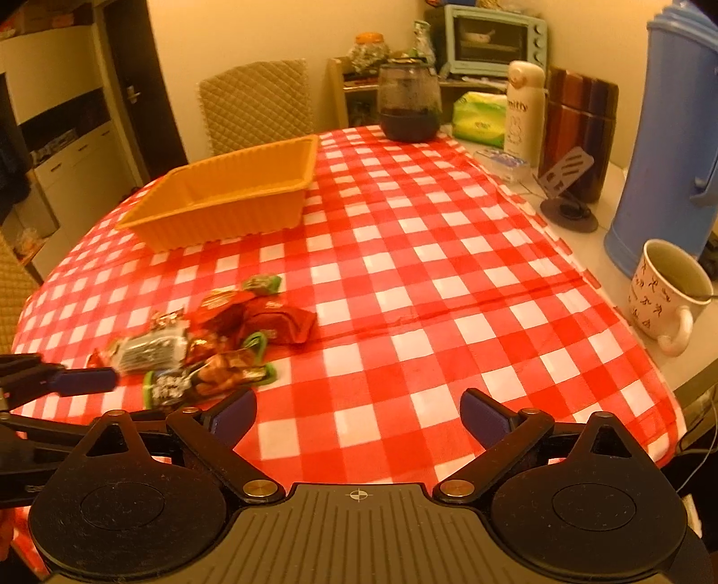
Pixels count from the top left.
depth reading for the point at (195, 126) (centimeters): 125
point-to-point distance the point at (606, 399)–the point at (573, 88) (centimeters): 40
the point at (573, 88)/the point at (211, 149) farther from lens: point at (211, 149)
